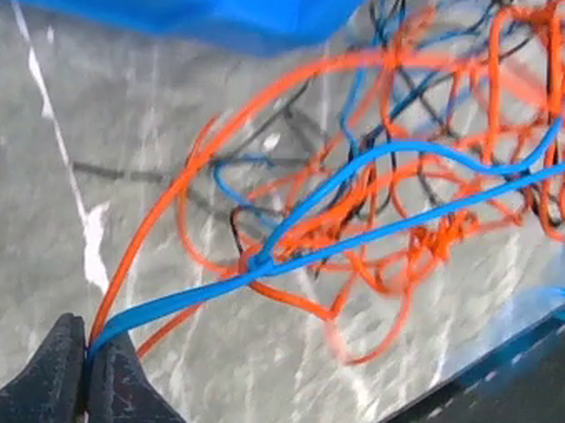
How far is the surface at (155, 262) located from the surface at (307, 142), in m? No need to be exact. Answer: ~0.08 metres
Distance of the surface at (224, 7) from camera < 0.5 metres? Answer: yes
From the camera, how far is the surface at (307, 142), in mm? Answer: ~301 millimetres
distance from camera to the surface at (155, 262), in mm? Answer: ~258 millimetres
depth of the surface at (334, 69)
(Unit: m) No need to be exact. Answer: ~0.31 metres
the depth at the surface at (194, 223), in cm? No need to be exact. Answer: ~27 centimetres
